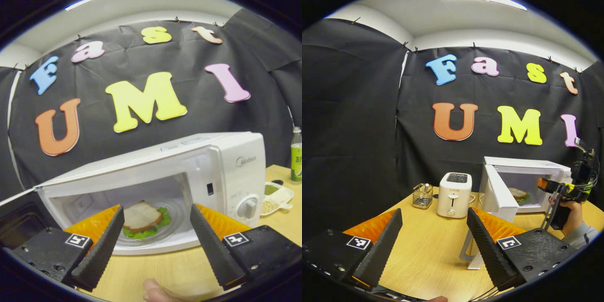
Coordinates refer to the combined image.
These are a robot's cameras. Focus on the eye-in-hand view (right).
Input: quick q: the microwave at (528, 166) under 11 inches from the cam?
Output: No
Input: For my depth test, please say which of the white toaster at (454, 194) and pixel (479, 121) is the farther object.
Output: Pixel (479, 121)
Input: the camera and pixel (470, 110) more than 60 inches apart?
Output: No
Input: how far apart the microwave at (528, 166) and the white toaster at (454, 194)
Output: 31.2 centimeters
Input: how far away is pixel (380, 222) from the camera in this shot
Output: 9.1 centimeters
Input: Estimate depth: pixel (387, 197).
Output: 84.3 centimeters
